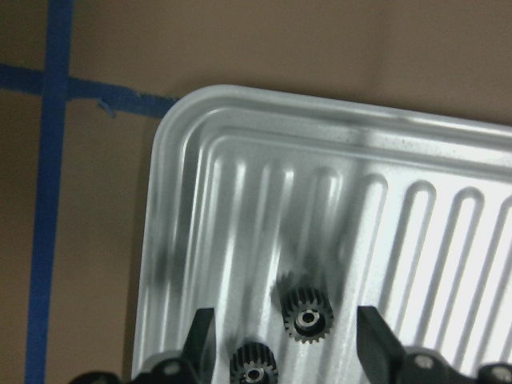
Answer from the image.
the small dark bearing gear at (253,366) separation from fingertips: 2cm.
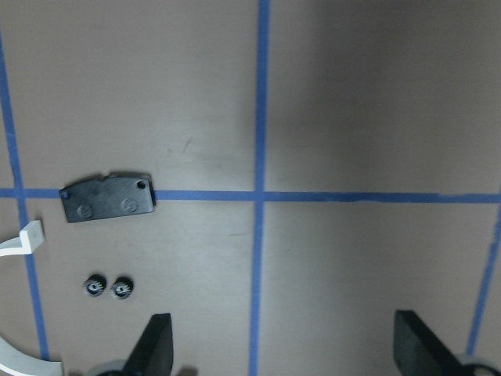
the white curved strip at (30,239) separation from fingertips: 30cm.
